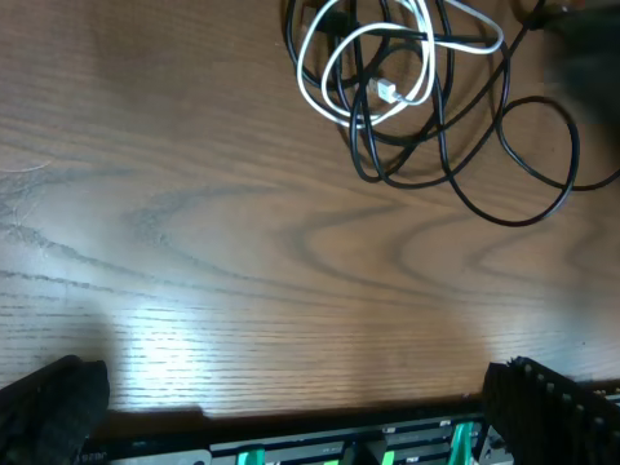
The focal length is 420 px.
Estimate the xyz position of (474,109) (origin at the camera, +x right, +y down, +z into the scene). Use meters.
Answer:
(0.143, -0.107, 0.367)

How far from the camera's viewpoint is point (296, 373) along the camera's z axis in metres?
0.367

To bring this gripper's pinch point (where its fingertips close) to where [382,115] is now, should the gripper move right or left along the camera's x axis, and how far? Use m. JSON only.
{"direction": "right", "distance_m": 0.060}

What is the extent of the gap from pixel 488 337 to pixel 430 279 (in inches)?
4.62

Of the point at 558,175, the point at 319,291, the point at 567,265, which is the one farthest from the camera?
the point at 567,265

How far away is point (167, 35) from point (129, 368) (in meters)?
0.234

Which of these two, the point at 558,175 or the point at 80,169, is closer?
the point at 80,169

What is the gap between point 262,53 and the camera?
0.934 ft

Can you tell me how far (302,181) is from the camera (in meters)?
0.321

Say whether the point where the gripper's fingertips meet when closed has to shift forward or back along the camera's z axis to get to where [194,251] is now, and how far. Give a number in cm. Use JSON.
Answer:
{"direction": "forward", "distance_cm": 20.7}

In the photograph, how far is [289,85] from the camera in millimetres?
298

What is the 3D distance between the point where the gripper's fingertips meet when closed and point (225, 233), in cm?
22.4

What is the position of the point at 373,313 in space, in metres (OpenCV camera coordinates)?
(0.058, 0.073, 0.383)

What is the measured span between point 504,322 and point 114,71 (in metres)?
0.435

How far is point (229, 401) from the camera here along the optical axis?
34.8 centimetres

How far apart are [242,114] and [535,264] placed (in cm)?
35.0

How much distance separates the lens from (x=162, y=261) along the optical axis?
295 mm

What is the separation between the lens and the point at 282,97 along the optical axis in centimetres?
29.8

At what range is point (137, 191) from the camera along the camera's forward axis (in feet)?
0.907

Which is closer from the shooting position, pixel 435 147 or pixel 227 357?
pixel 227 357

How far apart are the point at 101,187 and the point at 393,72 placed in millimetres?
229

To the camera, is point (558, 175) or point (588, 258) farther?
point (588, 258)

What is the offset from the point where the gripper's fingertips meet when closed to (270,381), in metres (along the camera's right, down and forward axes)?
(-0.031, 0.094, 0.264)

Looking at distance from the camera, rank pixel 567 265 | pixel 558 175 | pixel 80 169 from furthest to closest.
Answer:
1. pixel 567 265
2. pixel 558 175
3. pixel 80 169

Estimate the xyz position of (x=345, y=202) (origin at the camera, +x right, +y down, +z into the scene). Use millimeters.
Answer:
(28, -24, 341)

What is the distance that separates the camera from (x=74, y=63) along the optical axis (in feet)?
0.798

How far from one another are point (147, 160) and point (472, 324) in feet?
1.153
